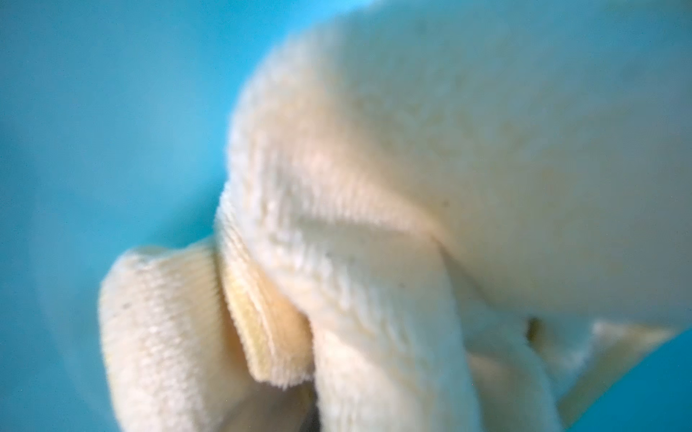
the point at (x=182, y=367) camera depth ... 6.3 centimeters
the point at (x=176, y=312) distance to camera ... 6.4 centimeters
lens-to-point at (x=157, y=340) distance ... 6.1 centimeters
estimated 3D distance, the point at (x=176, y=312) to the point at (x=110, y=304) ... 1.7 centimeters
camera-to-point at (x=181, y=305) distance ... 6.5 centimeters
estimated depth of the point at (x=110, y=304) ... 6.4 centimeters
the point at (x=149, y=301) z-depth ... 6.2 centimeters
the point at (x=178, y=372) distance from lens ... 6.2 centimeters
